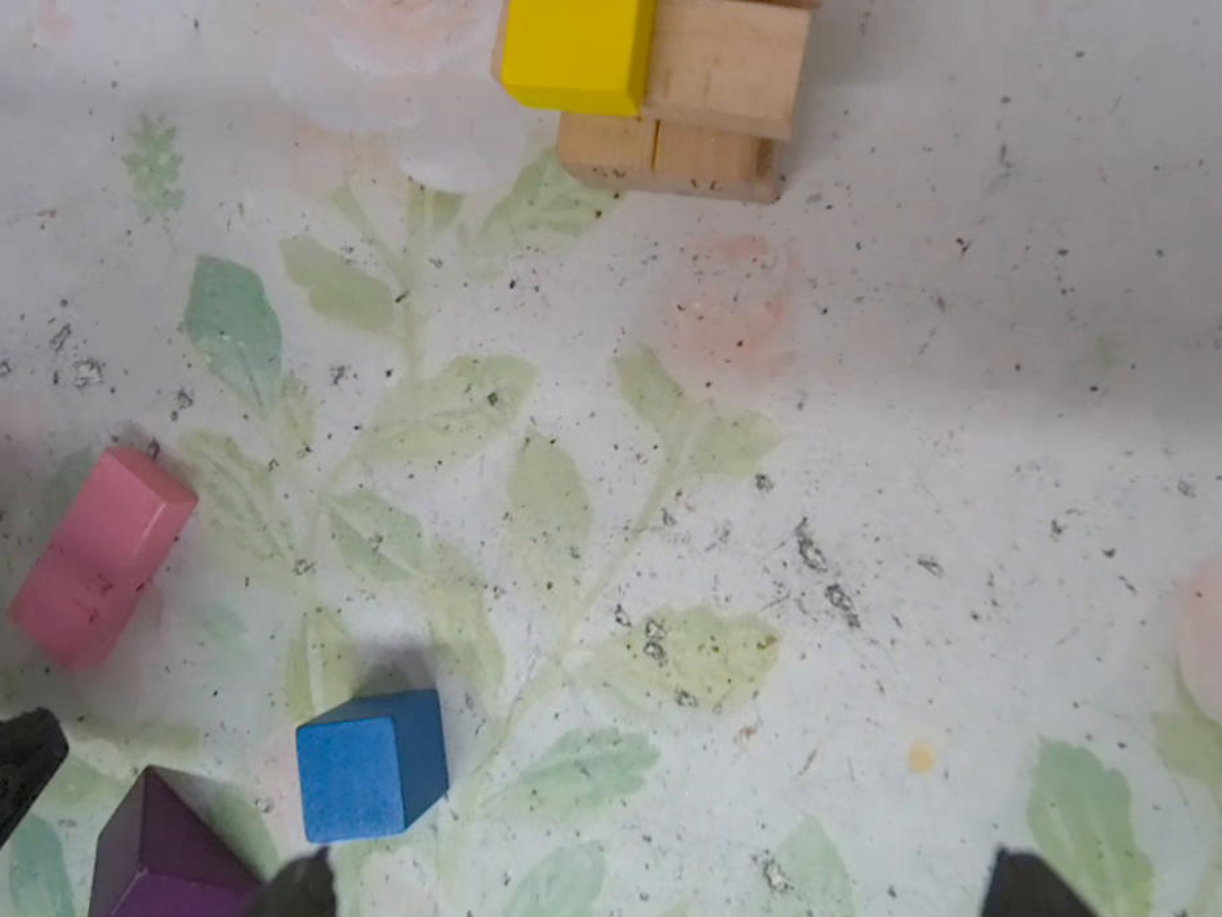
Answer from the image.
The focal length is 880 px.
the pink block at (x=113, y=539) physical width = 3 centimetres
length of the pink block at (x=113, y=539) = 6 centimetres
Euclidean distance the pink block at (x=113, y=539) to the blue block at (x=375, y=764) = 11 centimetres
